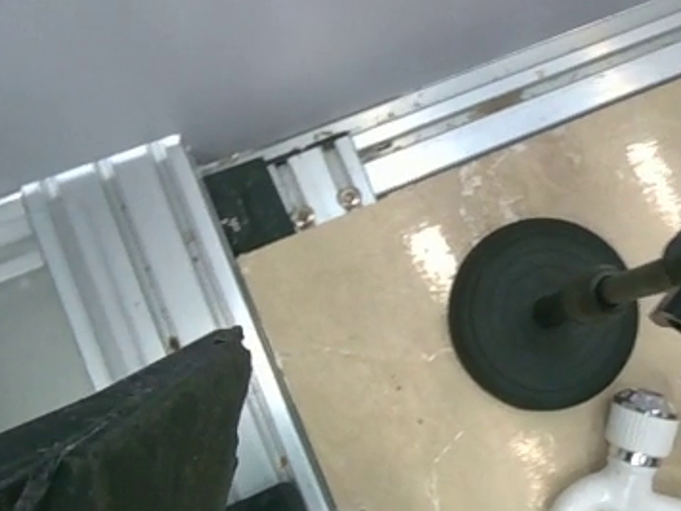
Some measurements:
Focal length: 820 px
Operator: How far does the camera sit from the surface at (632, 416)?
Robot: 423 mm
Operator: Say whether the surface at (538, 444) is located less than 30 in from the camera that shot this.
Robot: Yep
